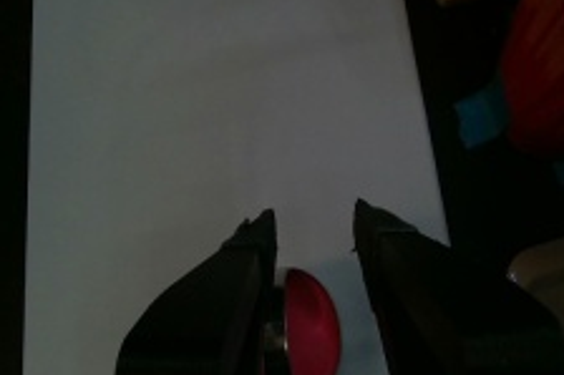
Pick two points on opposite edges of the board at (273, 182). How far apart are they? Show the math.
True span ≈ 25.6 cm
Endpoints: (27, 176), (438, 187)
Apparent span = √((438 - 27)² + (187 - 176)²) = 411 px
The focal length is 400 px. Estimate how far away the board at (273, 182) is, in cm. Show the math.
Distance from the camera = focal length · true span / apparent span = 400 · 25.6 / 411 = 24.9 cm
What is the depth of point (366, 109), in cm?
23.6
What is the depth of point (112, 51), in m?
0.262
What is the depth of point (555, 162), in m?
0.218
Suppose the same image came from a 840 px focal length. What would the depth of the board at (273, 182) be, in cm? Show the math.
Distance from the camera = focal length · true span / apparent span = 840 · 25.6 / 411 = 52.3 cm
